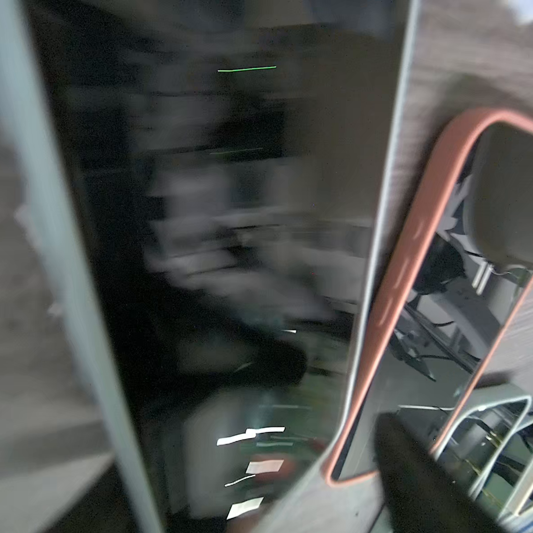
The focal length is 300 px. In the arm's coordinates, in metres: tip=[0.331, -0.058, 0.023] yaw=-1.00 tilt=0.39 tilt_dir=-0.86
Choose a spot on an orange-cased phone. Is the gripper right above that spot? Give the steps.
Orange-cased phone: at (482, 282)
Going straight down, the gripper lands at: (255, 406)
Offset right in the picture ≈ 0.099 m
Offset up in the picture ≈ 0.027 m
Picture right, in the arm's axes = (cos(yaw), sin(yaw)) = (cos(-1.00), sin(-1.00)) = (0.540, -0.841)
Picture up, in the arm's axes = (-sin(yaw), cos(yaw)) = (0.841, 0.540)
Move = offset right × picture right + offset up × picture up = 0.099 × (0.540, -0.841) + 0.027 × (0.841, 0.540) = (0.076, -0.069) m
Target = tip + move = (0.331, -0.058) + (0.076, -0.069) = (0.407, -0.127) m
Length of the move = √(0.076² + (-0.069)²) = 0.103 m
Lined up (within 0.02 m)? 0.103 ≥ 0.02, so no
